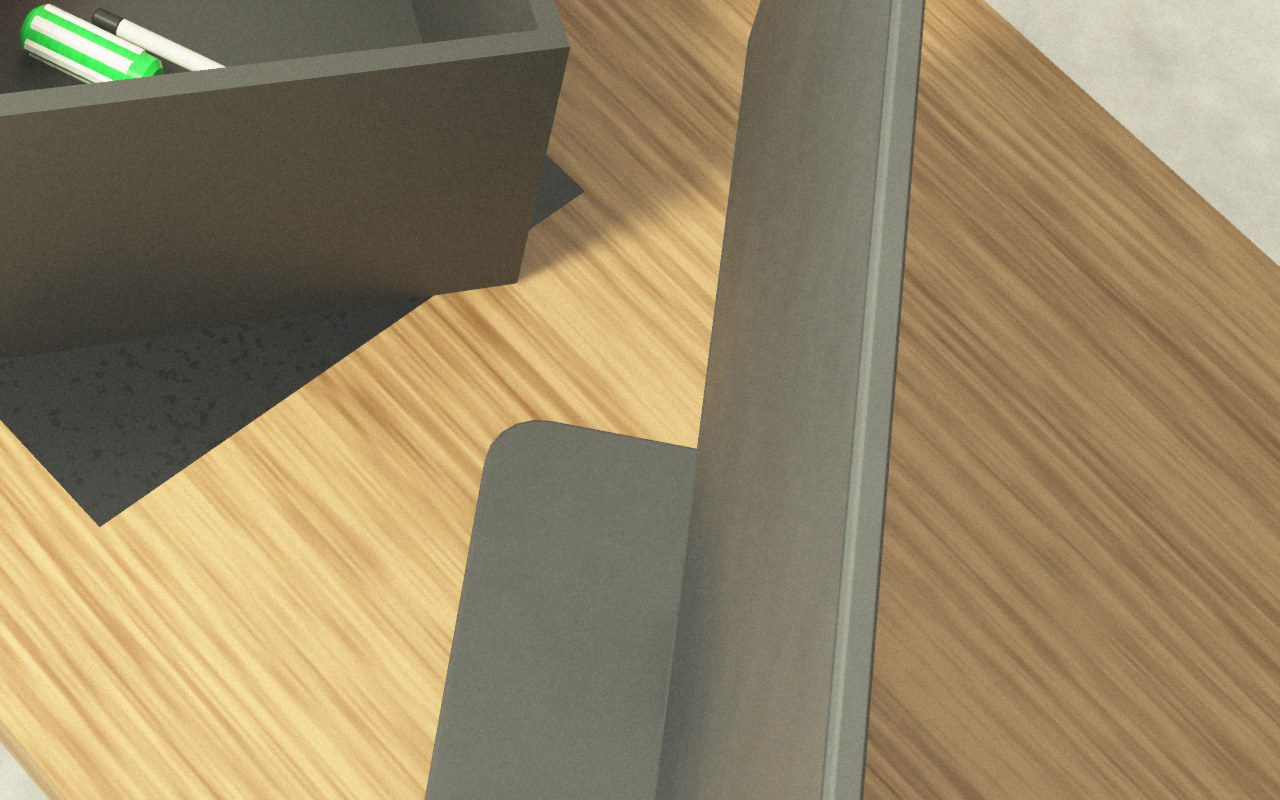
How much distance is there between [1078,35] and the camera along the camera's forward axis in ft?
7.71

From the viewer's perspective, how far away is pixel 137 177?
103.4cm

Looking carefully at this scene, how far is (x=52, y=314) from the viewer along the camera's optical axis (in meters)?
1.10

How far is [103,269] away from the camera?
42.60 inches

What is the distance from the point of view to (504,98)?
105.8 centimetres

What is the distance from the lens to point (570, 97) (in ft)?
4.08

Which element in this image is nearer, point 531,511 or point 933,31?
point 531,511

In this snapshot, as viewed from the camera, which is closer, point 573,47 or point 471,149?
point 471,149

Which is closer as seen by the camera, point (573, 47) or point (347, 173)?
point (347, 173)

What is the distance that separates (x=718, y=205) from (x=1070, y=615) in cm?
25.4

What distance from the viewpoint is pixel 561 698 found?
1.07m

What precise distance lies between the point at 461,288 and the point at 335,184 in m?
0.11

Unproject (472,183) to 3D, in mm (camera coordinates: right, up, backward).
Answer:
(-71, 92, -1104)

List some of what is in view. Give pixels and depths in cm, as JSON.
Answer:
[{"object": "screwdriver", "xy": [83, 48], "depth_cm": 117.8}]

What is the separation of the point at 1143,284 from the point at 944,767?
11.08 inches

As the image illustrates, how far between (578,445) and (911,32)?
0.43 metres

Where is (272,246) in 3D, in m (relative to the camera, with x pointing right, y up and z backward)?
(-0.156, 0.065, -1.102)

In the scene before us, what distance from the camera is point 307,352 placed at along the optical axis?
114.5cm
